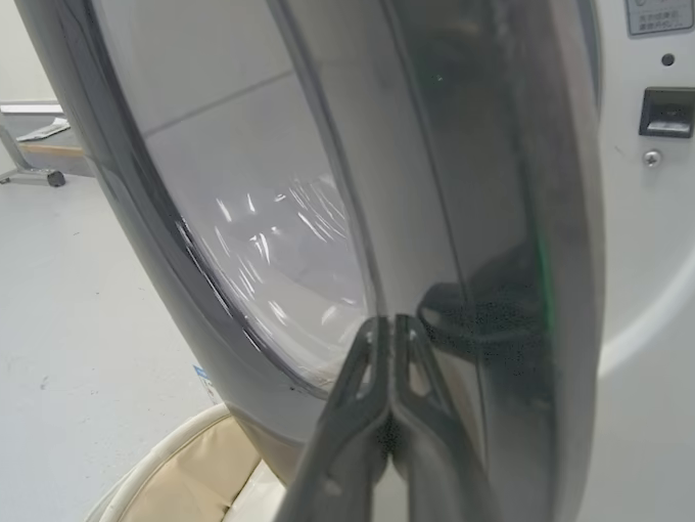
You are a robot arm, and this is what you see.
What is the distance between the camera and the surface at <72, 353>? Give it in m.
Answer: 1.002
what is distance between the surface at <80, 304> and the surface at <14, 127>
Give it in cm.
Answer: 127.4
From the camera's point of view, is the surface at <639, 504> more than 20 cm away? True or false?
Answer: true
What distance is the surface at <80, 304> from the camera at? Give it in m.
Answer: 1.157
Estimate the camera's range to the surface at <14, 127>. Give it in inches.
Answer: 79.6
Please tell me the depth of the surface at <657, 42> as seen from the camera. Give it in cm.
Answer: 20.0
